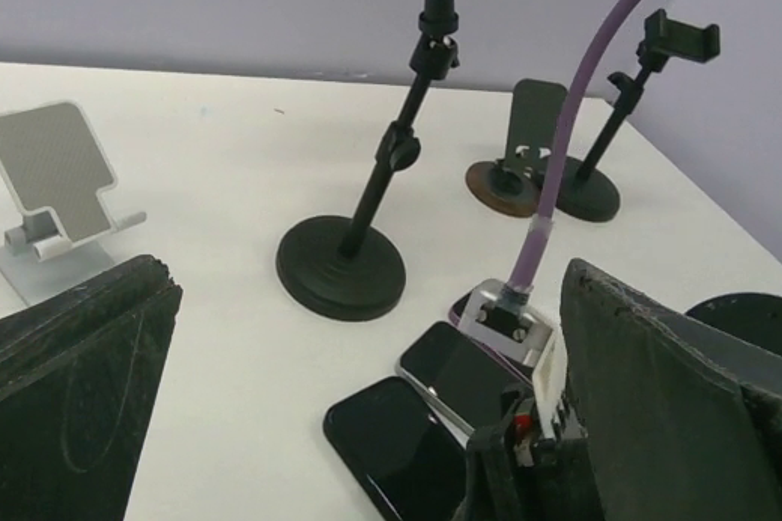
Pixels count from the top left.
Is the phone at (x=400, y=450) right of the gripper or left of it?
Right, no doubt.
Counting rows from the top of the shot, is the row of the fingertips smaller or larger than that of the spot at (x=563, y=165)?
The row number is larger for the fingertips.
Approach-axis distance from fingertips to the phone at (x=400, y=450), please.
Roughly 2.3 inches ahead of the tips.
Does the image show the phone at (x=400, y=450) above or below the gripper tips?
The phone at (x=400, y=450) appears below the gripper tips in the image.
